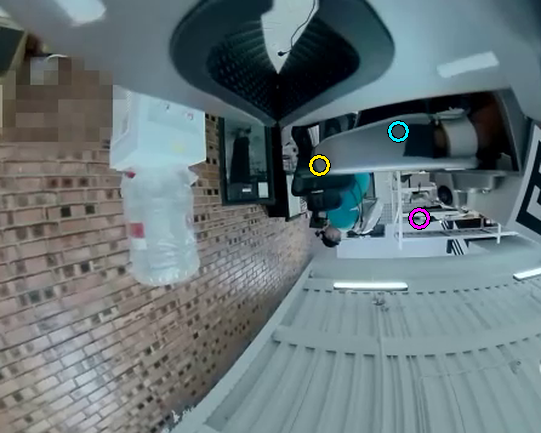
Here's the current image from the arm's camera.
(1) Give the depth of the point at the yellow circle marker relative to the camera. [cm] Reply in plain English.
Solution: It's 11.8 centimeters away.
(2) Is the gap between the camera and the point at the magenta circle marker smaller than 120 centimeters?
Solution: no
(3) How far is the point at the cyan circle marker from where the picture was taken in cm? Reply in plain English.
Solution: 9.3 centimeters from the camera.
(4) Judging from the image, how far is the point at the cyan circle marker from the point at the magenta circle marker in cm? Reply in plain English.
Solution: About 342.0 centimeters, straight-line.
